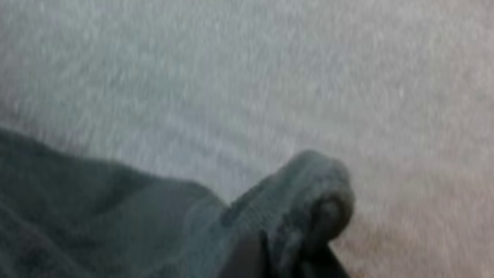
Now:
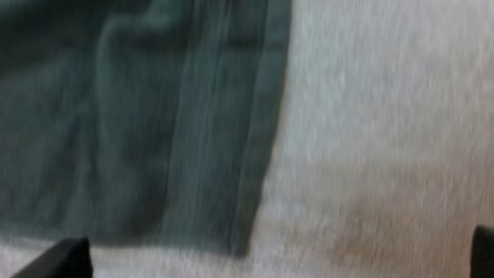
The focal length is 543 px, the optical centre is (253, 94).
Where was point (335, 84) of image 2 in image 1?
[395, 91]
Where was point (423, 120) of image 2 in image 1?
[466, 138]
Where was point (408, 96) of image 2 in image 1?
[456, 115]
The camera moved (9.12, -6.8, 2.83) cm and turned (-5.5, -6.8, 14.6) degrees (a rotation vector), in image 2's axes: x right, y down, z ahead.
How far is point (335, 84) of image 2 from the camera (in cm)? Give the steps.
Same point in image 1: (395, 91)
Lens distortion: small
With the camera's turn undone = (395, 91) rotated by (5.5, 6.8, -14.6) degrees = (455, -8)
Parallax in x = 455 - 335 = 120 px
Pixels from centre = 455 - 253 = 202 px
Depth = (focal length · move right - pixels from centre · move ahead) / parallax = (543 · 9.12 - 202 · 2.83) / 120 = (4952.16 - 571.66) / 120 = 4380.5 / 120 = 36.5 cm
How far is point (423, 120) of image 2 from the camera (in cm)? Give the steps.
Same point in image 1: (466, 138)
Lens distortion: small
With the camera's turn undone = (466, 138) rotated by (5.5, 6.8, -14.6) degrees = (542, 20)
Parallax in x = 542 - 423 = 119 px
Pixels from centre = 542 - 253 = 289 px
Depth = (focal length · move right - pixels from centre · move ahead) / parallax = (543 · 9.12 - 289 · 2.83) / 119 = (4952.16 - 817.87) / 119 = 4134.29 / 119 = 34.7 cm
